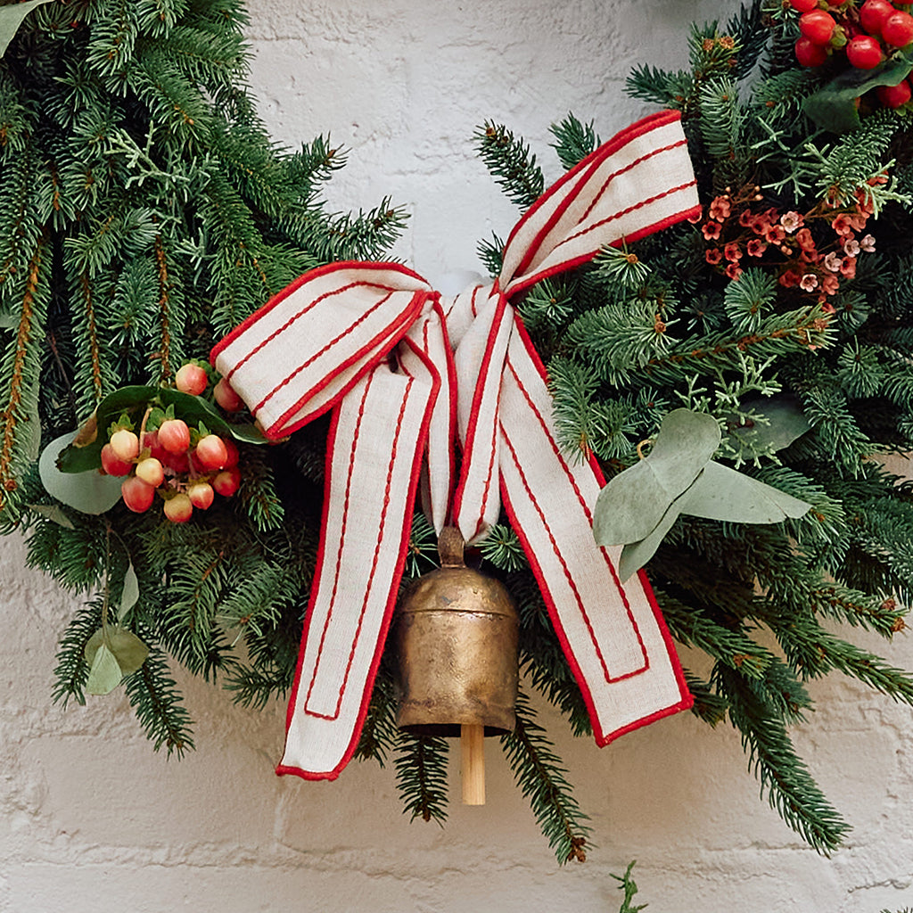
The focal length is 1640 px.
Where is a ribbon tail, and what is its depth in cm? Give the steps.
Pixel: (357, 562)
Opposite edges: (313, 777), (408, 360)
Span in pixels = sqrt((408 - 313)^2 + (777 - 360)^2) = 428 px
Real span ≈ 18.1 cm
Depth = focal length * real span / span in pixels = 1640 * 18.1 / 428 = 69.4 cm
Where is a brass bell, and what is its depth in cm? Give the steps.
Pixel: (457, 653)
Opposite edges: (452, 527), (465, 801)
Span in pixels = sqrt((465 - 452)^2 + (801 - 527)^2) = 274 px
Real span ≈ 11.5 cm
Depth = focal length * real span / span in pixels = 1640 * 11.5 / 274 = 68.8 cm
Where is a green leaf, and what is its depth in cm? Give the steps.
Pixel: (138, 407)
Opposite edges: (61, 454), (253, 424)
Span in pixels = sqrt((253 - 61)^2 + (454 - 424)^2) = 194 px
Real span ≈ 7.9 cm
Depth = focal length * real span / span in pixels = 1640 * 7.9 / 194 = 66.8 cm
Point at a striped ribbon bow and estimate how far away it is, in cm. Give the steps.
Pixel: (500, 431)
Opposite edges: (332, 777), (633, 125)
Span in pixels = sqrt((633 - 332)^2 + (777 - 125)^2) = 718 px
Real span ≈ 30.7 cm
Depth = focal length * real span / span in pixels = 1640 * 30.7 / 718 = 70.1 cm
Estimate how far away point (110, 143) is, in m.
0.71
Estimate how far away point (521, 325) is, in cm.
72.9
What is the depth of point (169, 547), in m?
0.70
